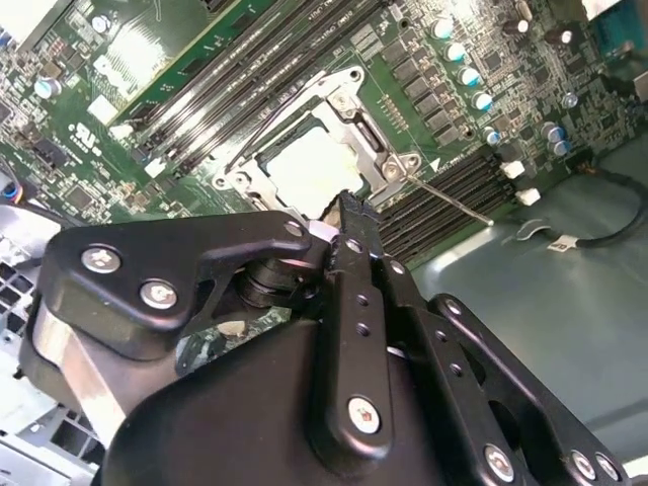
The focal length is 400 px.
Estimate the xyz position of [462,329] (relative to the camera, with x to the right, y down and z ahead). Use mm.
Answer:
(38, 24, 109)

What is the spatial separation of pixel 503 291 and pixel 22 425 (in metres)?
0.264

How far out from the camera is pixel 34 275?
0.891ft

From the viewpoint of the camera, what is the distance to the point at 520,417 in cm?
9.3

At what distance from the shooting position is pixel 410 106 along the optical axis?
0.683 feet

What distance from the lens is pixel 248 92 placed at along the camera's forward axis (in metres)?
0.203

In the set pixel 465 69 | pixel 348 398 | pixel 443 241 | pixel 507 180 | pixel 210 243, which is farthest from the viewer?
pixel 443 241

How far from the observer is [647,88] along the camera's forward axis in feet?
0.589

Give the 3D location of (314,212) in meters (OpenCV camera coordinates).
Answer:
(-0.004, -0.017, 0.230)

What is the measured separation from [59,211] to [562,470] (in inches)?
10.61

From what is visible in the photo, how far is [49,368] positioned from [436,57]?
0.198 metres

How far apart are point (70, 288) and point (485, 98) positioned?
197 mm

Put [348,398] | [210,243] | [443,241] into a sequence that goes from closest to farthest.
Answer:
[348,398]
[210,243]
[443,241]

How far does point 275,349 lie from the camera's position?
0.076m

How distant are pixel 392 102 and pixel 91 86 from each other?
0.155 m

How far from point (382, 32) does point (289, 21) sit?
0.146ft

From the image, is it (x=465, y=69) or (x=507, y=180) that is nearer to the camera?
(x=465, y=69)

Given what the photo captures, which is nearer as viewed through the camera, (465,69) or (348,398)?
(348,398)

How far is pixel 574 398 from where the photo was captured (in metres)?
0.147

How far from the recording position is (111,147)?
22.0 cm

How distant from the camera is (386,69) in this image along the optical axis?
0.653ft

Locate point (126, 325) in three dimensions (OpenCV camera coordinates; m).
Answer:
(-0.032, 0.014, 0.064)
